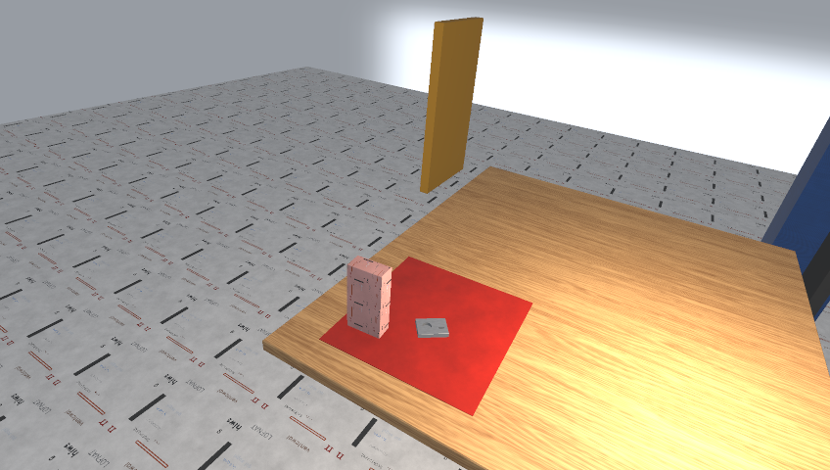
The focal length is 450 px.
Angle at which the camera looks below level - 31°
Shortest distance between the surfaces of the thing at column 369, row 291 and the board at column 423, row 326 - 6 cm
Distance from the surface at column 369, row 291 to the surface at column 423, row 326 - 16 cm
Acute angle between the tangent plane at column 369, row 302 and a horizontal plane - 90°
